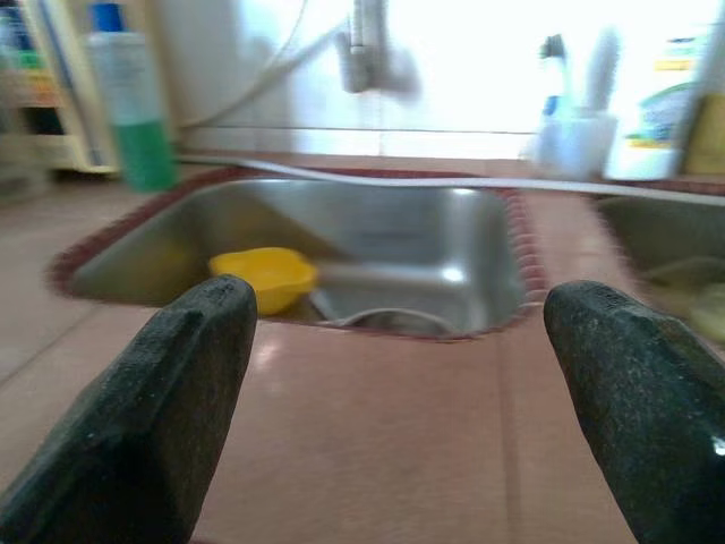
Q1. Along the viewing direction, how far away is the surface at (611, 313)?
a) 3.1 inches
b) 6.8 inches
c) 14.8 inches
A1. a

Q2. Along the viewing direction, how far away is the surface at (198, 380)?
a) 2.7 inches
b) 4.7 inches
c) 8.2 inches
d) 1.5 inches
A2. a

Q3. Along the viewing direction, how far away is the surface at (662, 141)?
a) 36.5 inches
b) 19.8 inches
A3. b

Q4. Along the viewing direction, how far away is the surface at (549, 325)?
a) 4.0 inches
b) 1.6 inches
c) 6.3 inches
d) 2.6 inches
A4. a

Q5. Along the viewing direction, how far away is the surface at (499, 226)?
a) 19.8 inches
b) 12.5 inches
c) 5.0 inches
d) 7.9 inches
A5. a

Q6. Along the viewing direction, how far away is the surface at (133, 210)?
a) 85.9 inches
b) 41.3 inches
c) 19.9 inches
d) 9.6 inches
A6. c

